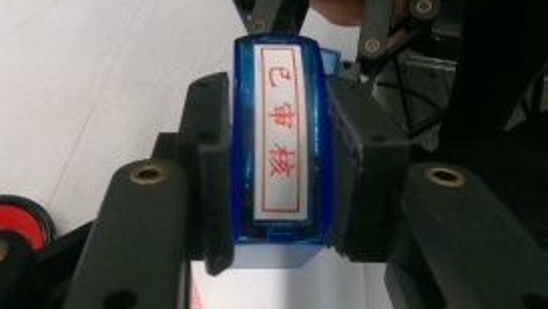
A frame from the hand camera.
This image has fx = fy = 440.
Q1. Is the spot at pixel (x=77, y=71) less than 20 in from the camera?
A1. Yes

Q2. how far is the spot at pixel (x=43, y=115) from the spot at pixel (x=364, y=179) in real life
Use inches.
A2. 10.2

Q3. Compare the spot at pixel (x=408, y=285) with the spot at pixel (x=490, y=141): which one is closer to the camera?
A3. spot at pixel (x=408, y=285)

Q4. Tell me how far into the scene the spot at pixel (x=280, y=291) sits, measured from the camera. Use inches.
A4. 9.1

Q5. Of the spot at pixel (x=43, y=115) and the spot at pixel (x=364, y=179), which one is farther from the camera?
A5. spot at pixel (x=43, y=115)

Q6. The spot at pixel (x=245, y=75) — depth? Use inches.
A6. 4.2

